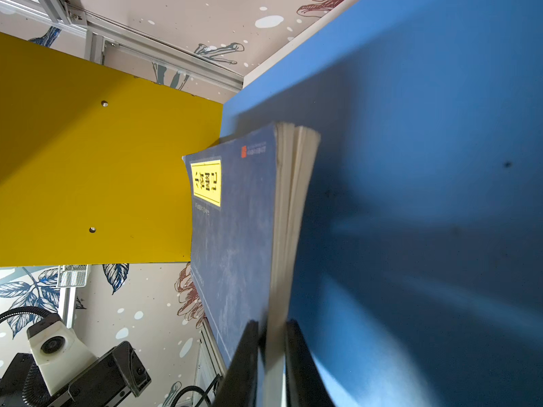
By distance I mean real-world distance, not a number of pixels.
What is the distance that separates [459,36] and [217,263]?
0.161 metres

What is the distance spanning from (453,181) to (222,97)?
0.720 metres

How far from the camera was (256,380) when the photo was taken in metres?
0.072

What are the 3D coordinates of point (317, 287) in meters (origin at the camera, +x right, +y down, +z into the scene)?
(0.025, 0.043, 0.125)

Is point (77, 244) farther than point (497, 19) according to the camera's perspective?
Yes

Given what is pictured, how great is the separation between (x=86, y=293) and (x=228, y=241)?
696mm

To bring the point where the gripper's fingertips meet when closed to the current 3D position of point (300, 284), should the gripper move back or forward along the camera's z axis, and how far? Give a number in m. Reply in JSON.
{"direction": "forward", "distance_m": 0.043}

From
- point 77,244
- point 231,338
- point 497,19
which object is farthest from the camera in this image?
point 77,244

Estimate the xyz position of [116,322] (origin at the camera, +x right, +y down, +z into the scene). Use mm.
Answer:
(-445, 318, 659)

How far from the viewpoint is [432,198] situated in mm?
78

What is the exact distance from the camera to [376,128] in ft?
0.318

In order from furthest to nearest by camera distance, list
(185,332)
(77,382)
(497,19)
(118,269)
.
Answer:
(185,332)
(118,269)
(77,382)
(497,19)

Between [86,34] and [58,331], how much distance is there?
0.575 metres

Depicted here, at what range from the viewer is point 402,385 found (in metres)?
0.083

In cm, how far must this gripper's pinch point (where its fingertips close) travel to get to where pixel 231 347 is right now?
5.0

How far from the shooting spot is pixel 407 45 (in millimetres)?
87

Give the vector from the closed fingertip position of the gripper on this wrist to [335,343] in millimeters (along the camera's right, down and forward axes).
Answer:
(32, 14, 16)

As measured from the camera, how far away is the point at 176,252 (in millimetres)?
296

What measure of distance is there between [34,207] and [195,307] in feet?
2.072

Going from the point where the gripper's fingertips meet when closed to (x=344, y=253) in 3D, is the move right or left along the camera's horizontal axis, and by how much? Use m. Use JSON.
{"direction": "right", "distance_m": 0.037}

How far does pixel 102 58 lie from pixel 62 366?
59.1 cm

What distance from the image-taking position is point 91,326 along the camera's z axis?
631 mm

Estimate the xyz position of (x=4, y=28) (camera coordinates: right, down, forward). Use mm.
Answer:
(-559, -343, 474)

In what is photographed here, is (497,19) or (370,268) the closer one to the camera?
(497,19)

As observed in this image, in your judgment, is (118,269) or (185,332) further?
(185,332)

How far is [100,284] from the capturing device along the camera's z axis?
0.625 metres

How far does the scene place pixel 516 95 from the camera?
0.060 meters
